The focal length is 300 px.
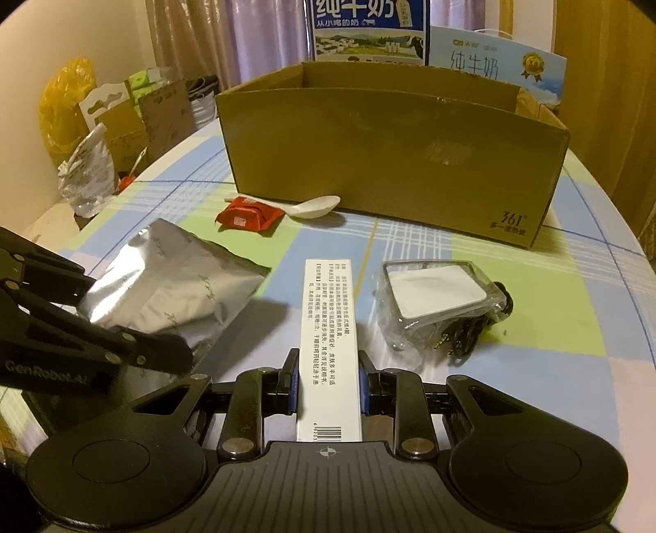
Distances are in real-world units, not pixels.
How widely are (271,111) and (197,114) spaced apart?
136.5 cm

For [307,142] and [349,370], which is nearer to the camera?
[349,370]

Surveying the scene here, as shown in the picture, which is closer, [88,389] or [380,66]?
[88,389]

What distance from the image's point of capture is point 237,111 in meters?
0.27

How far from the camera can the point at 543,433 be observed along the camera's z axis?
52 mm

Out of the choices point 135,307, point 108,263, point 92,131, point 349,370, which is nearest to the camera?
point 349,370

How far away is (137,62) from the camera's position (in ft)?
4.27

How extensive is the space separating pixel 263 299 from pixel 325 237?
0.09m

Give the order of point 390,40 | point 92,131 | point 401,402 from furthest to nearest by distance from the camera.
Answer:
point 92,131 > point 390,40 > point 401,402

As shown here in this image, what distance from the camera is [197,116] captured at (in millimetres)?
1285

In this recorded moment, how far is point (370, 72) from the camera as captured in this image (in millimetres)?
365

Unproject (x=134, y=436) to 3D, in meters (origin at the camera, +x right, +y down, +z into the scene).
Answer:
(-0.042, 0.034, 0.052)

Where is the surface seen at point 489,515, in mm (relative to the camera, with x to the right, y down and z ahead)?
(27, 39, 35)

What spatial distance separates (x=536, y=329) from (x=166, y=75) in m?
1.65

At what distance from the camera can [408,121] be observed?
0.22 metres

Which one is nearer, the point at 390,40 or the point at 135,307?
the point at 135,307

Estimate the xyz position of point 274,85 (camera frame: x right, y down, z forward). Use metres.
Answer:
(-0.067, -0.257, 0.337)

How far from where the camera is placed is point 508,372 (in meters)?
0.18

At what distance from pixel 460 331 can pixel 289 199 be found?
23.4 centimetres

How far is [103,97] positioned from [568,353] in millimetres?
1773

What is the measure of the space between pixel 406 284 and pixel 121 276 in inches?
6.90

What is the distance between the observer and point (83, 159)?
80.6 cm

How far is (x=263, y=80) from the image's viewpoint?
318 millimetres
